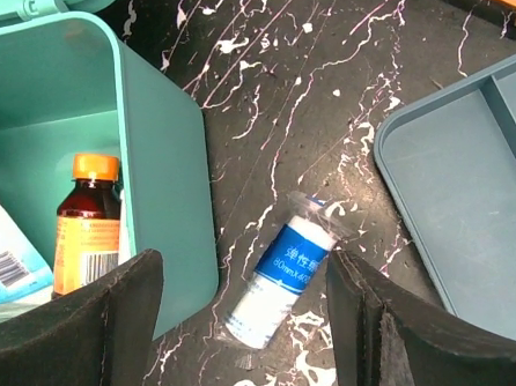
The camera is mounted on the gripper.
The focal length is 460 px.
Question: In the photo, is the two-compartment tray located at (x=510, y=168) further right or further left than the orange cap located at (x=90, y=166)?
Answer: right

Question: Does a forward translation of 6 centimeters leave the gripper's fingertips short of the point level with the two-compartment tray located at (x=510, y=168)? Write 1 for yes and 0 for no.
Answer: 1

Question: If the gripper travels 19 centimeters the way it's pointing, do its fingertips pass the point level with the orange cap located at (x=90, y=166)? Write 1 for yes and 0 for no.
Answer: 1

